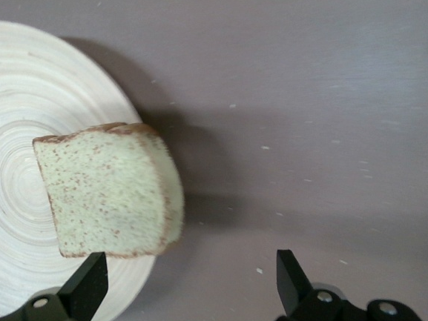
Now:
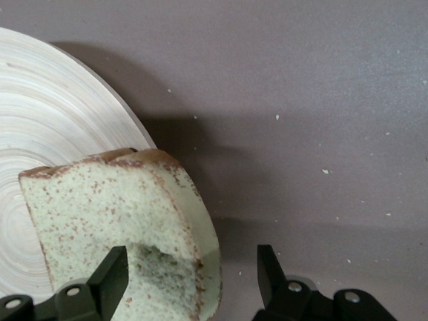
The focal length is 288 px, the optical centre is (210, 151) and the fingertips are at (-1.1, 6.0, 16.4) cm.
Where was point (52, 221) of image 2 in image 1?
[59, 176]
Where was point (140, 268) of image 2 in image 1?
[126, 208]
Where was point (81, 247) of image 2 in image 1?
[81, 196]
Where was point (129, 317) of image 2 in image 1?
[116, 245]
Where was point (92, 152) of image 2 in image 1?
[93, 124]
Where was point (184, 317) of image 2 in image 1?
[156, 239]
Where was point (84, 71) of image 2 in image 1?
[90, 63]
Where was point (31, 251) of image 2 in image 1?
[37, 203]
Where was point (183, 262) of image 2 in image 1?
[157, 201]
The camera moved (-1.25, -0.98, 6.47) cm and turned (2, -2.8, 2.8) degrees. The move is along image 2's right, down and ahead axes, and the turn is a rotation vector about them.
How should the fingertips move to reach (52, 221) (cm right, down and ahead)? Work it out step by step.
In image 1: (59, 176)
Lens distortion: small
Corrected for the turn = (59, 176) rotated by (-2, 2.8, -2.8) degrees = (78, 192)
Shift in y = 192 - 221 = -29 px
Pixels from centre = 192 - 151 = 41 px
Depth = (focal length * move down - pixels from centre * move ahead) / shift = (288 * (-0.98) - 41 * 6.47) / (-29) = (-282.24 - 265.27) / (-29) = -547.51 / (-29) = 18.9 cm
Right of the camera = (x - centre x) * depth / focal length = (52 - 210) * 18.9 / 288 = -10.4 cm
Down from the camera = (y - centre y) * depth / focal length = (221 - 151) * 18.9 / 288 = 4.6 cm
Offset = (right, down, depth) - fingertips = (-10.4, 4.6, 18.9) - (-1.1, 6.0, 16.4) = (-9.3, -1.4, 2.5) cm
Between the fingers? no
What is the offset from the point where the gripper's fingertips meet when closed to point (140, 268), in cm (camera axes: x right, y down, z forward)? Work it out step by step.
In image 1: (126, 208)
Lens distortion: small
Corrected for the turn = (126, 208) rotated by (-2, 2.8, -2.8) degrees = (144, 221)
Shift in y = 221 - 268 = -47 px
Pixels from centre = 221 - 151 = 70 px
Depth = (focal length * move down - pixels from centre * move ahead) / shift = (288 * (-0.98) - 70 * 6.47) / (-47) = (-282.24 - 452.9) / (-47) = -735.14 / (-47) = 15.6 cm
Right of the camera = (x - centre x) * depth / focal length = (140 - 210) * 15.6 / 288 = -3.8 cm
Down from the camera = (y - centre y) * depth / focal length = (268 - 151) * 15.6 / 288 = 6.3 cm
Offset = (right, down, depth) - fingertips = (-3.8, 6.3, 15.6) - (-1.1, 6.0, 16.4) = (-2.7, 0.3, -0.8) cm
Between the fingers? maybe
